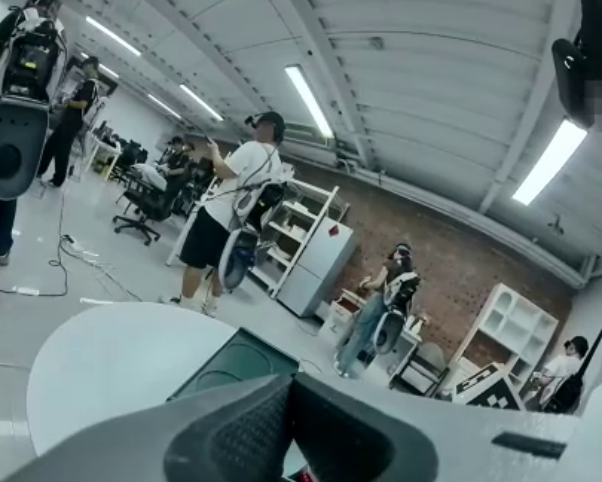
Input: I need to know if pixel (292, 325) is closer than 5 meters to the camera. Format: JSON
Output: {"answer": true}
Input: Which one is more distant from the lens: pixel (155, 137) or pixel (369, 72)? Format: JSON
Output: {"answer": "pixel (155, 137)"}
Input: Compared with pixel (305, 82), is pixel (207, 70) closer to the camera? Format: JSON
Output: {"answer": false}
Input: I'd like the distance from the camera to pixel (364, 64). (Unit: m) Format: JSON
Output: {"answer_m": 2.09}
Input: Camera-to-pixel (463, 195) range? (Unit: m) Format: JSON
Output: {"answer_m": 3.09}
Input: Quick check: how far is pixel (155, 137) from pixel (292, 325)? (Unit: m) Format: JSON
Output: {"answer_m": 5.37}
Input: Measure how far pixel (305, 82) and pixel (364, 64) are from each other. (Unit: m) Format: JSON
Output: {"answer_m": 0.68}
Input: How far apart are pixel (207, 70) and pixel (463, 195) in real space, point to point? (Unit: m) Format: JSON
Output: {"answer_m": 4.82}
